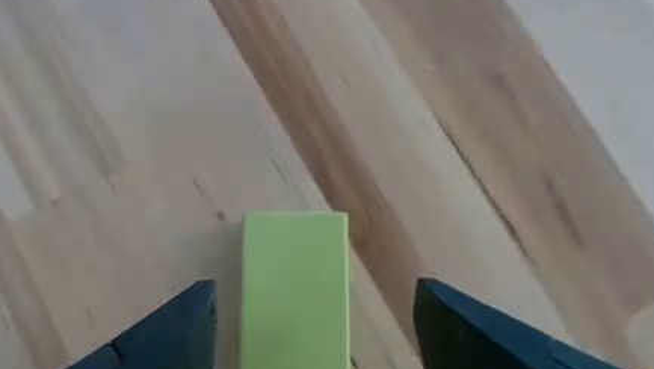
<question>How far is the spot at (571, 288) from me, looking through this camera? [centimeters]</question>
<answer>15.8</answer>
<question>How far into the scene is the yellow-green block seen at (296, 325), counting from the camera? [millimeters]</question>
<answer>130</answer>
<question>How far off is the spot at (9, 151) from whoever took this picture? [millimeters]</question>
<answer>142</answer>
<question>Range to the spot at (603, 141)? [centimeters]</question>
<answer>17.1</answer>
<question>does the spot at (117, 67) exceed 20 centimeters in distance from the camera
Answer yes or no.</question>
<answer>No</answer>
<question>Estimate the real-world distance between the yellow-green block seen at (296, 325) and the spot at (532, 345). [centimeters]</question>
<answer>6.9</answer>
